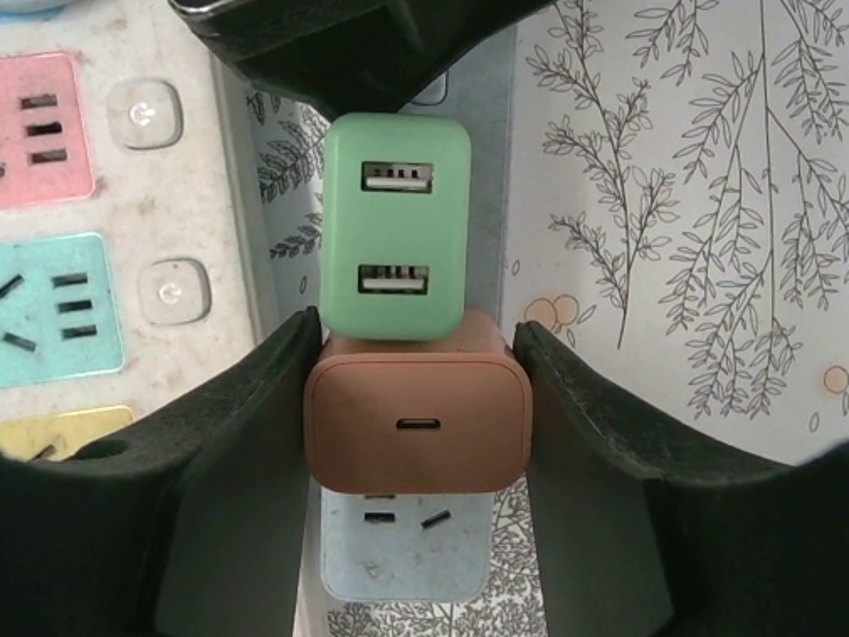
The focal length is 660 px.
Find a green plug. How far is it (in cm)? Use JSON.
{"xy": [395, 226], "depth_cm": 11.4}
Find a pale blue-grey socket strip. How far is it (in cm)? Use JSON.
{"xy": [400, 553], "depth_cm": 16.6}
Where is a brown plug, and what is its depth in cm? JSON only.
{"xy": [417, 419], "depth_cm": 11.9}
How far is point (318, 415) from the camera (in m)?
0.118
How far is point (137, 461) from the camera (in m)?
0.068
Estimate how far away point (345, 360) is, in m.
0.117
